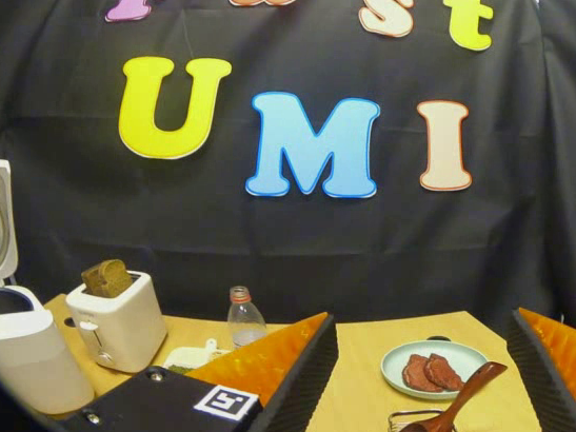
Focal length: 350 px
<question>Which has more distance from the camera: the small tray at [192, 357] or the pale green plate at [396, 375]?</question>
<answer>The small tray, it's more distant.</answer>
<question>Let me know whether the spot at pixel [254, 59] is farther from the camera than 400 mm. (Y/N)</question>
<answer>Y</answer>
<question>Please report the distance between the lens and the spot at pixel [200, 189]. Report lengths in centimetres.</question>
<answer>I'd estimate 89.4 cm.</answer>
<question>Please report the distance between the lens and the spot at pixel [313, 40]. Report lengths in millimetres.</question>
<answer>860 mm or so.</answer>
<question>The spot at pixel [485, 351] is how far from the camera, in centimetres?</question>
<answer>Depth: 54.8 cm.</answer>
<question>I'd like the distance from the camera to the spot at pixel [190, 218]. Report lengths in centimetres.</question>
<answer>It's about 90.1 cm away.</answer>
